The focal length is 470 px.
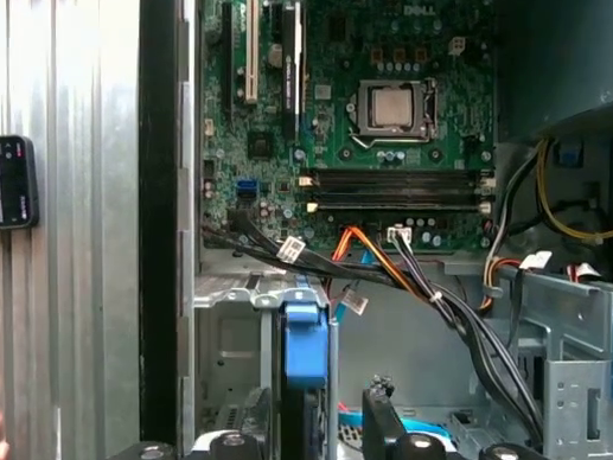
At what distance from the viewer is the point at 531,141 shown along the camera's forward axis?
39.0 cm

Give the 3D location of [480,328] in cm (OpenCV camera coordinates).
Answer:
(12.2, 6.9, 33.3)

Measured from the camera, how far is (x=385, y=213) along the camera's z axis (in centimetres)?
39.0

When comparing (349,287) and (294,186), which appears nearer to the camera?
(349,287)

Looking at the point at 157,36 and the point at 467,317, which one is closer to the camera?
the point at 157,36

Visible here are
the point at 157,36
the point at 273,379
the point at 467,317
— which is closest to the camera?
the point at 157,36

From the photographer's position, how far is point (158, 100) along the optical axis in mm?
229

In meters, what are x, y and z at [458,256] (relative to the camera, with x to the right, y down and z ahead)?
(0.131, 0.023, 0.409)

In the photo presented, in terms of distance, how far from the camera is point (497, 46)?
1.302 ft

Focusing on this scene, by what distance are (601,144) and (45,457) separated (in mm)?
559

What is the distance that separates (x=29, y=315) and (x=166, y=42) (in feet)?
0.97

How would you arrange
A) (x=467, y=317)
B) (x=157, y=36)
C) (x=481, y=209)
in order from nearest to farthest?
(x=157, y=36), (x=467, y=317), (x=481, y=209)

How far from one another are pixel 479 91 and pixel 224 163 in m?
0.22

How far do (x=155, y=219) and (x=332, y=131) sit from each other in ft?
0.66

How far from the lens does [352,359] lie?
418 millimetres

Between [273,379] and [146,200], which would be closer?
[146,200]

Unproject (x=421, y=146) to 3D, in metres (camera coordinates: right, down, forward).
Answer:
(0.096, -0.070, 0.394)

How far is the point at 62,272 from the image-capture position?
0.40m

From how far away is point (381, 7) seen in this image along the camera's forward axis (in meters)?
0.39

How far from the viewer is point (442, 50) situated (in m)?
0.39

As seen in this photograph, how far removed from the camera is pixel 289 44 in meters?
0.32

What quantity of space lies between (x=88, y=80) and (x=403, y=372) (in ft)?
1.24

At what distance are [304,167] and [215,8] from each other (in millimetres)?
154
